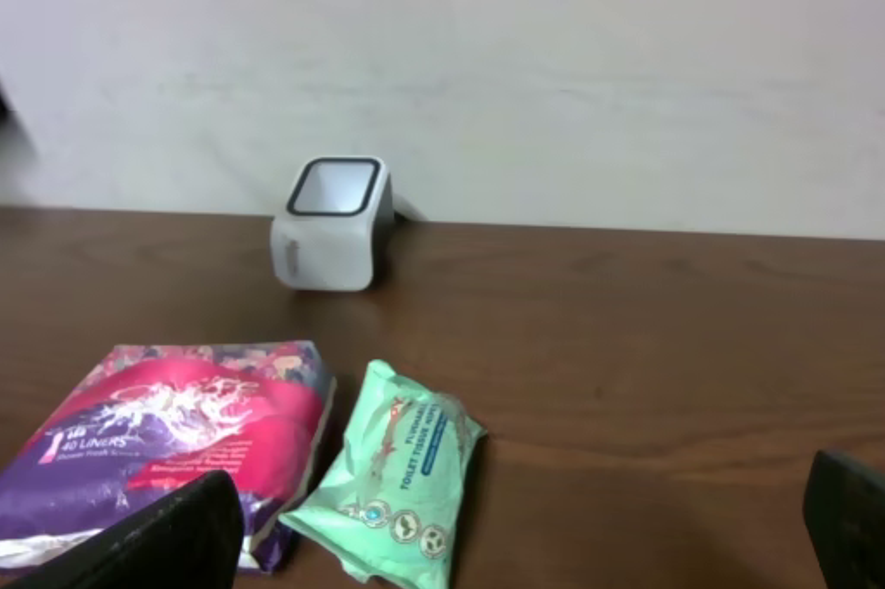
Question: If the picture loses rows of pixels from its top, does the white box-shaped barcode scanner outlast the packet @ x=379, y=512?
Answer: no

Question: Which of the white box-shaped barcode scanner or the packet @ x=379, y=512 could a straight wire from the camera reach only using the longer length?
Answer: the white box-shaped barcode scanner

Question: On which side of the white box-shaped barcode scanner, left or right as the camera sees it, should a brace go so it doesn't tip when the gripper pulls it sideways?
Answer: right

